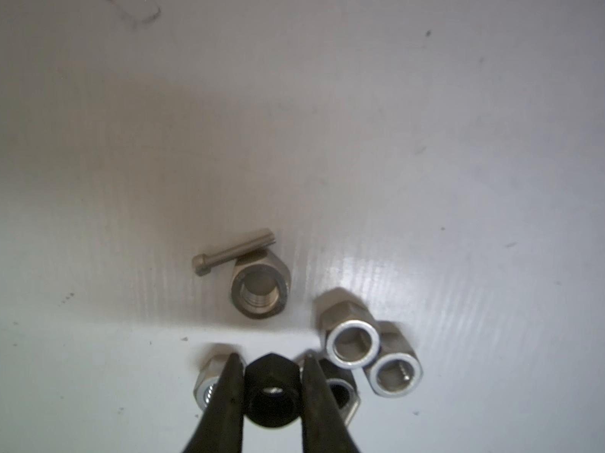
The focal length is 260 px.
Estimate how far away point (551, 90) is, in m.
0.09
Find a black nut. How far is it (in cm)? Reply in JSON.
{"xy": [273, 406], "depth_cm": 9.0}
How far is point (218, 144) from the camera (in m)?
0.10
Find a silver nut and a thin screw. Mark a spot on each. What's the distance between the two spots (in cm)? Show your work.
Silver nut: at (261, 274), depth ≈ 10.5 cm
Thin screw: at (205, 262), depth ≈ 10.6 cm
Difference across the image ≈ 2.4 cm
Depth difference = 10.6 - 10.5 = 0.1 cm
Total distance = sqrt(difference across the image^2 + depth difference^2) = sqrt(2.4^2 + 0.1^2) = 2.4 cm
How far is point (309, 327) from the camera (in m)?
0.12
